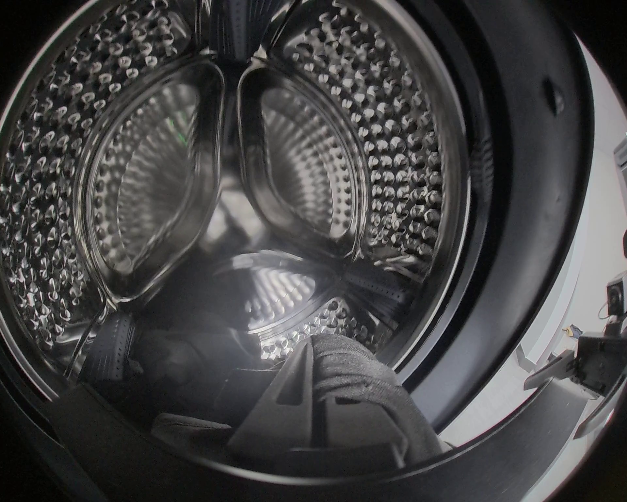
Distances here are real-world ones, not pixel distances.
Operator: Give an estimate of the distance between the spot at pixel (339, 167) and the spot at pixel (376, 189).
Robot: 3.7 inches
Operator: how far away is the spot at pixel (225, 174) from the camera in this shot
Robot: 7.6 inches
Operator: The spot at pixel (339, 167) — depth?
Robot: 13.2 inches
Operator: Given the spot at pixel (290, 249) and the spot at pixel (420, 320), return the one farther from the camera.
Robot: The spot at pixel (290, 249)
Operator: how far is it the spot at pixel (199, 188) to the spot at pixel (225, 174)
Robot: 1.5 inches
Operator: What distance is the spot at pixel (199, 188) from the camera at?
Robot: 7.1 inches
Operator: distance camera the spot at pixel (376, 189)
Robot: 11.8 inches
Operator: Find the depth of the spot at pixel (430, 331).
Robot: 5.0 inches
